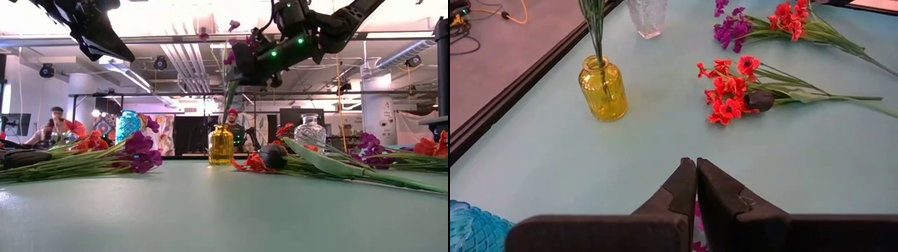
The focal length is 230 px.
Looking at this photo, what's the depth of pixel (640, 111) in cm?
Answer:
39 cm.
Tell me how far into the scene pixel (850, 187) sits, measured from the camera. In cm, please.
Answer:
31 cm.
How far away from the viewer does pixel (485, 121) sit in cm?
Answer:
35 cm.
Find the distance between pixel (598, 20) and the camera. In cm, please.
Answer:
28 cm.
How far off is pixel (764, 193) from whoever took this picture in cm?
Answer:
31 cm.
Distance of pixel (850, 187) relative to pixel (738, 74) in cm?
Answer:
26 cm.
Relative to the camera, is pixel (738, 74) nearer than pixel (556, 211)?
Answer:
No.
